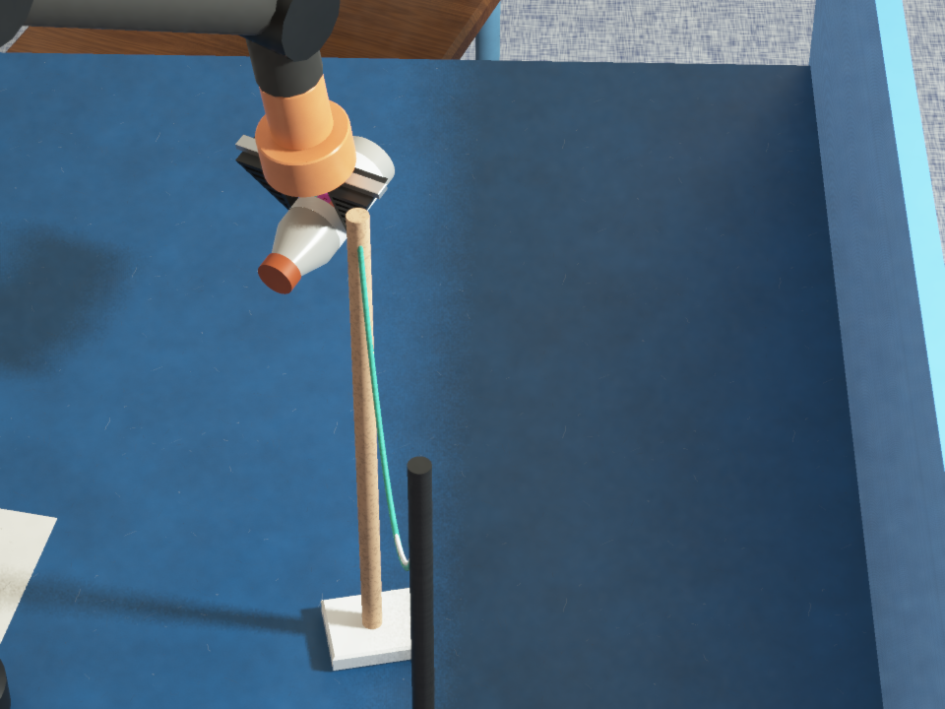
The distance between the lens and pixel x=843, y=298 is 7.1 feet.
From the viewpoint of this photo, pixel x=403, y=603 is 6.3 feet away.
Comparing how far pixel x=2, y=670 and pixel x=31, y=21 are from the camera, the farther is pixel x=2, y=670.
